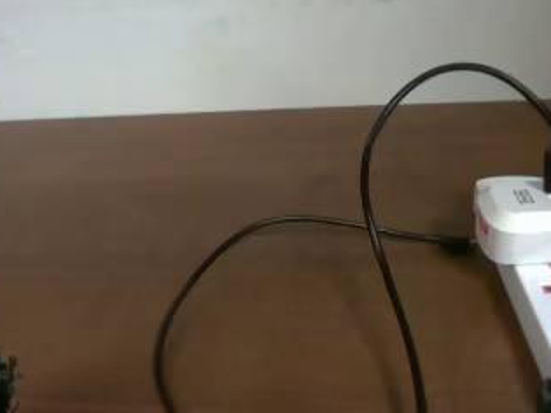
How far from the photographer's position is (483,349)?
32.3 cm

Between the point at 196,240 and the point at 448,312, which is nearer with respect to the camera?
the point at 448,312

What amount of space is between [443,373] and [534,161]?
264 millimetres

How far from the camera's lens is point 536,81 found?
1.957ft

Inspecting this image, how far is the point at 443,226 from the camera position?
0.424 m

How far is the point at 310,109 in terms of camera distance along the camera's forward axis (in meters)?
0.619

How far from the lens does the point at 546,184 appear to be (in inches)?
13.47

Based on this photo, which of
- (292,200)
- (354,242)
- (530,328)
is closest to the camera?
(530,328)

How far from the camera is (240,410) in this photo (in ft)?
0.988

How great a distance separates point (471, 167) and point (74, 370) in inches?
13.91

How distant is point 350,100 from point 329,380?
1.224 ft

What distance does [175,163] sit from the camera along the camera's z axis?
53.7 centimetres

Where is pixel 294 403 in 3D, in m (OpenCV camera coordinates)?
(0.010, 0.102, 0.303)

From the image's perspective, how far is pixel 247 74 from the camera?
606mm

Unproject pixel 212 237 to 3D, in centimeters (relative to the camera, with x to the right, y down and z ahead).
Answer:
(-4.7, 2.3, 43.3)

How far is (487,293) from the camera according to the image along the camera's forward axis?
14.23 inches

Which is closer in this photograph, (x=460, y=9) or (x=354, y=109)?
(x=460, y=9)

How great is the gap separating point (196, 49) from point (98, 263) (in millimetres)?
277

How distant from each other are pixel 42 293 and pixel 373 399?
0.232 metres

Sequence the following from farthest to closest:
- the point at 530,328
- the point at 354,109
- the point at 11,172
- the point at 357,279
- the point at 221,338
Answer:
the point at 354,109 → the point at 11,172 → the point at 357,279 → the point at 221,338 → the point at 530,328

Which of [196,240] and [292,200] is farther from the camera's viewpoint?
[292,200]

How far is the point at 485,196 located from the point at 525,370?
0.336ft

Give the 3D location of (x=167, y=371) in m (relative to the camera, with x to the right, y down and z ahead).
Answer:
(-0.061, 0.092, 0.326)
